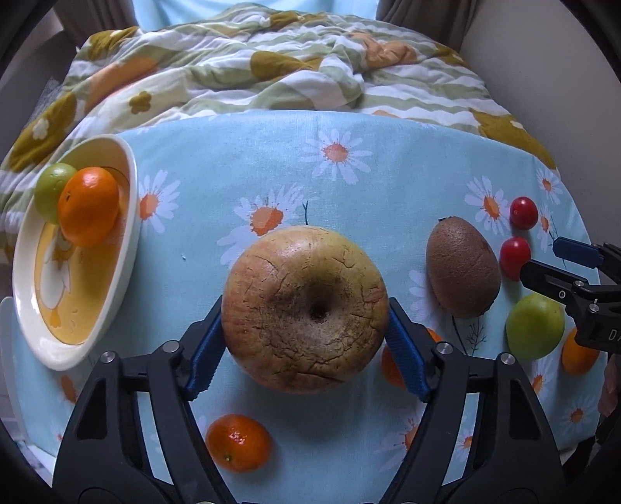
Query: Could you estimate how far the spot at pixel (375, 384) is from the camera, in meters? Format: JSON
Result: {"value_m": 0.119}
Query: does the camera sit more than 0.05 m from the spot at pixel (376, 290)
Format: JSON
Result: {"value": true}
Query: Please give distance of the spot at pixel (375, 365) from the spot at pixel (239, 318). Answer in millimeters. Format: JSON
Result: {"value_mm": 91}
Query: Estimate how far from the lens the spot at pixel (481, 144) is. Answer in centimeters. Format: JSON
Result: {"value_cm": 19.7}
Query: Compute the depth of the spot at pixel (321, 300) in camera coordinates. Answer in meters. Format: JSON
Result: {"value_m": 0.084}
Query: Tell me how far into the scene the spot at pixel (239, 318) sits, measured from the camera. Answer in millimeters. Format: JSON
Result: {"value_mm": 79}
